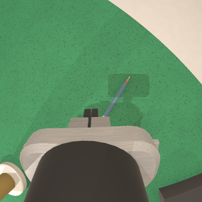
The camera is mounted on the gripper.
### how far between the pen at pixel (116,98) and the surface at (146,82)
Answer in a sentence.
The Euclidean distance from the pen at pixel (116,98) to the surface at (146,82) measures 68 millimetres.

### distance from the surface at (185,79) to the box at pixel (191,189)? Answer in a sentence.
The surface at (185,79) and the box at pixel (191,189) sit about 232 millimetres from each other.

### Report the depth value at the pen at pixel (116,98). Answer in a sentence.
From the lens, the pen at pixel (116,98) is about 286 millimetres away.

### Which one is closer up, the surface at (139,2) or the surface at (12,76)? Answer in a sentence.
The nearer to the camera, of the surface at (139,2) and the surface at (12,76), is the surface at (12,76).

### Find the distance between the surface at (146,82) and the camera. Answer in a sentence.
The surface at (146,82) is at a depth of 290 millimetres.

